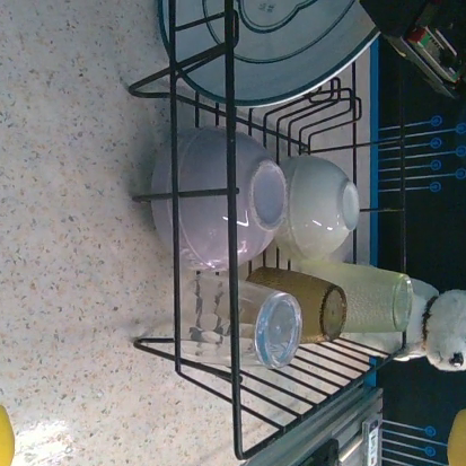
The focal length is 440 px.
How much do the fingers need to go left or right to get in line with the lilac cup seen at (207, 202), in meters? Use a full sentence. The lateral offset of the lilac cup seen at (207, 202) from the gripper fingertips is 0.015 meters left.
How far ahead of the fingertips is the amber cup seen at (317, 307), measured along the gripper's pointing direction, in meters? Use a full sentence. The amber cup seen at (317, 307) lies ahead of the gripper tips, along the gripper axis, by 0.255 meters.
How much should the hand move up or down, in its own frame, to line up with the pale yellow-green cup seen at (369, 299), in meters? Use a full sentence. The up/down offset of the pale yellow-green cup seen at (369, 299) from the tool axis, in the gripper frame, is 0.152 meters down.
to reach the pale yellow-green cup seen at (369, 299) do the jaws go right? yes
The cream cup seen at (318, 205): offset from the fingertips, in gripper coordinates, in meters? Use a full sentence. Measured from the fingertips in the gripper's own frame, the cream cup seen at (318, 205) lies 0.086 meters right, 0.065 meters down and 0.341 meters forward.
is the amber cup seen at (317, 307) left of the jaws no
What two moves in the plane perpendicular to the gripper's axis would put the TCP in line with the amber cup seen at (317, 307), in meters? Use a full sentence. Aligning the claw with the amber cup seen at (317, 307) in the gripper frame takes 0.076 meters right and 0.127 meters down.
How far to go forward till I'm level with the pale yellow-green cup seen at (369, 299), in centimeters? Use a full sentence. Counting only the direction the gripper points, the pale yellow-green cup seen at (369, 299) is ahead of the jaw tips by 31.1 centimeters.
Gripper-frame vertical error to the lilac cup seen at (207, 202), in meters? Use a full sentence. In the gripper's frame, the vertical correction needed to align with the lilac cup seen at (207, 202) is 0.020 meters down.
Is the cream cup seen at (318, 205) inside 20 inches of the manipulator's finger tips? yes
